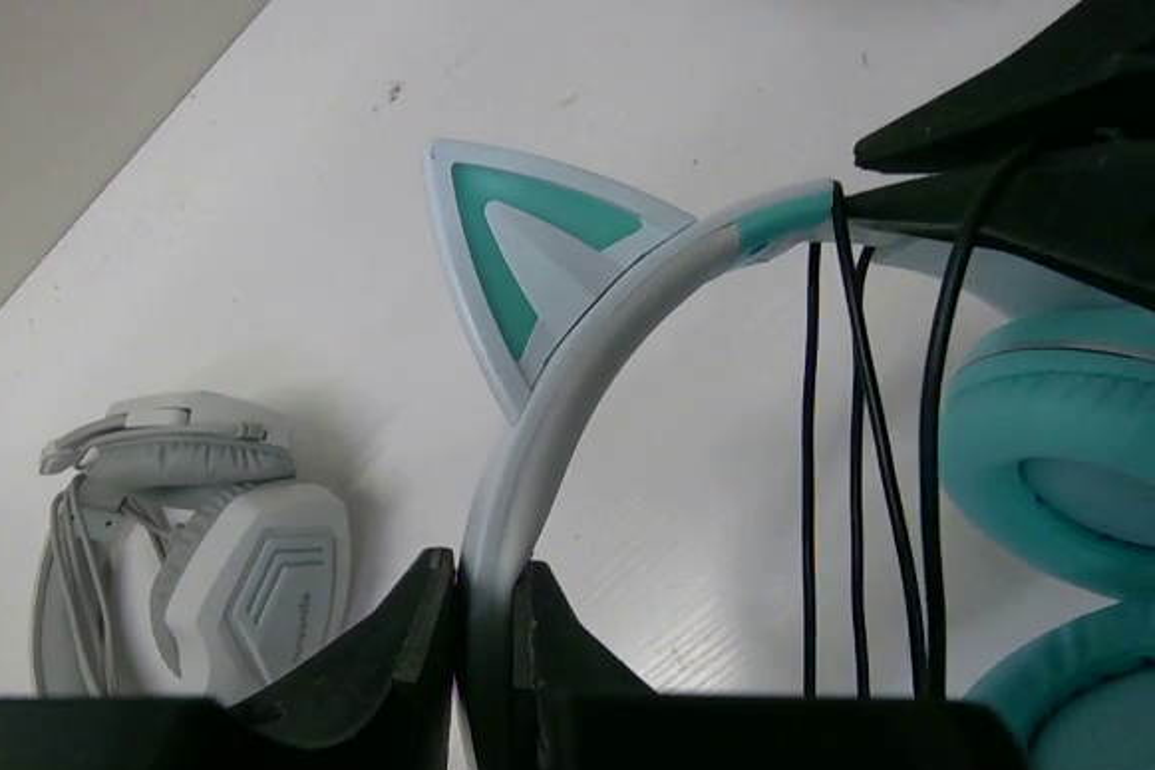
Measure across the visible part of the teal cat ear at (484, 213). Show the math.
Actual size ~ 3.9 cm
Opposite edges: (426, 161), (589, 307)
Size in the image = sqrt((589 - 426)**2 + (307 - 161)**2) = 219 px
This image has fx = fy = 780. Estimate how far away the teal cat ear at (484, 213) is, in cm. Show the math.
Distance = focal length * actual size / size in the image = 780 * 3.9 / 219 = 13.9 cm
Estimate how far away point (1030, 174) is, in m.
0.116
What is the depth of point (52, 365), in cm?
55.1
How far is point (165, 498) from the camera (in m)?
0.415
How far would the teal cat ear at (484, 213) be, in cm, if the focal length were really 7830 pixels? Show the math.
Distance = focal length * actual size / size in the image = 7830 * 3.9 / 219 = 139.4 cm
